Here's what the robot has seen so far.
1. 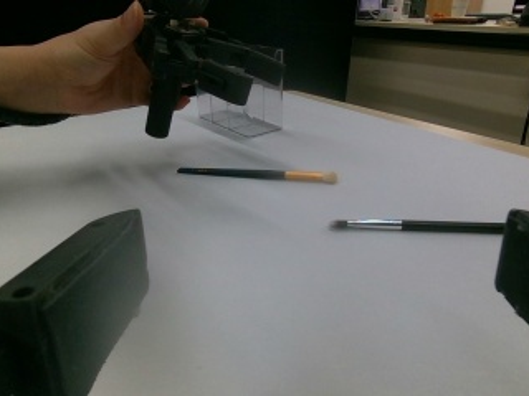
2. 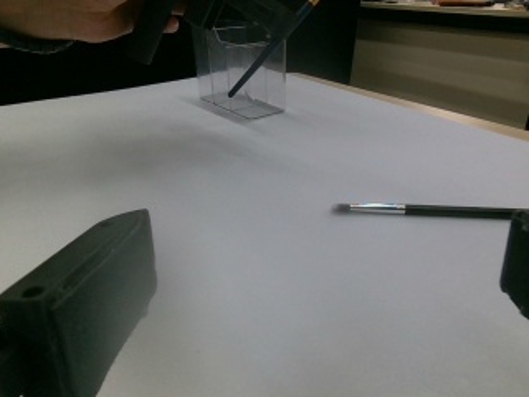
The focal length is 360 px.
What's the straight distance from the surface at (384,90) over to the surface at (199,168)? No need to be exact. about 156 cm
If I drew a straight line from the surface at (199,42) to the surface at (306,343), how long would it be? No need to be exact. about 41 cm
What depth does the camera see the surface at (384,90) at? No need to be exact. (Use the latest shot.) about 167 cm
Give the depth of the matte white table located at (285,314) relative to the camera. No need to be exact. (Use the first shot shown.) about 20 cm
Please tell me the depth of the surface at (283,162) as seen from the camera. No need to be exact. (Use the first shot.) about 38 cm
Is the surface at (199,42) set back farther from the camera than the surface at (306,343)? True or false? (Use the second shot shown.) true
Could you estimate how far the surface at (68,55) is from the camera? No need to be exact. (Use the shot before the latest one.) about 30 cm
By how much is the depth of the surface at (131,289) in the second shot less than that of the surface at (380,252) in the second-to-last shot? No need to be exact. 16 cm
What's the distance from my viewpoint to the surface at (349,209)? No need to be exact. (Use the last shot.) about 26 cm
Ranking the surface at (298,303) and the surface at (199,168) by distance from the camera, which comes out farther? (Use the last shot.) the surface at (199,168)
